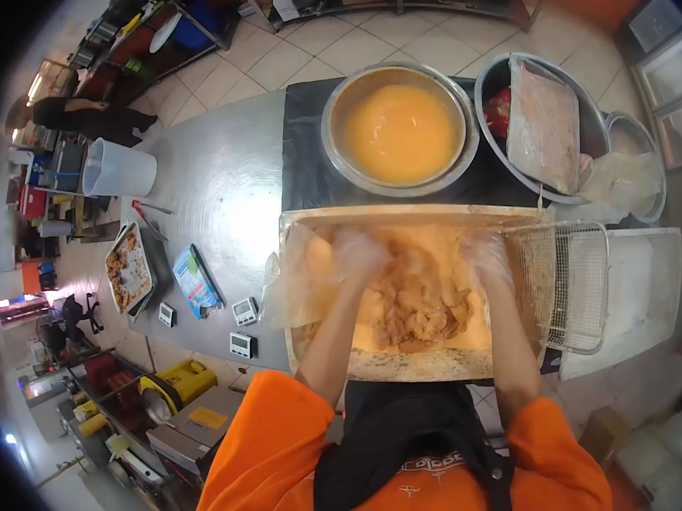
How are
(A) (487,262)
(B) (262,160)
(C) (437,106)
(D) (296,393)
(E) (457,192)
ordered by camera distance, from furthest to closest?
(B) (262,160) > (E) (457,192) > (C) (437,106) > (A) (487,262) > (D) (296,393)

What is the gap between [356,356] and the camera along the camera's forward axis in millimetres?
537

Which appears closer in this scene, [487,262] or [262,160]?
[487,262]

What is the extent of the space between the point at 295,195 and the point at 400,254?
298mm

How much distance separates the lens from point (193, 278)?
27.43 inches

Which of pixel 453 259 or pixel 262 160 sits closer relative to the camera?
pixel 453 259

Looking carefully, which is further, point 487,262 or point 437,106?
point 437,106

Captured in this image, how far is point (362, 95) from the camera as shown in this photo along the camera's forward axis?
19.50 inches

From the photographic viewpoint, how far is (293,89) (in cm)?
61.4

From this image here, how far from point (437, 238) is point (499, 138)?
27.3 centimetres

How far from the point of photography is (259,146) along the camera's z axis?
663 millimetres

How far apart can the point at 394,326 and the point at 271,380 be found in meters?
0.294

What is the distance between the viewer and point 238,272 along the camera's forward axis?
0.690 m

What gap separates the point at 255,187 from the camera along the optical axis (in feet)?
2.200

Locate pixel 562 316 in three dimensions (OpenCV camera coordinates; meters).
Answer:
(0.415, 0.112, 0.354)

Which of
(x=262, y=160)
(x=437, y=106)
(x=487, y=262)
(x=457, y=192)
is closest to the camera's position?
(x=487, y=262)

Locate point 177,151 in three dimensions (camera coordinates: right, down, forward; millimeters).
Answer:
(-573, -363, 729)

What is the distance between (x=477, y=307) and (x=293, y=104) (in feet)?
2.275

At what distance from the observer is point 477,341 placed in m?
0.516

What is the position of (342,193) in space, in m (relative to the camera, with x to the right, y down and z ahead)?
(0.001, -0.147, 0.612)

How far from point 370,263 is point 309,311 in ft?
0.542

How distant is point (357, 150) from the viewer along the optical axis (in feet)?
1.736

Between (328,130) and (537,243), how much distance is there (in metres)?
0.478
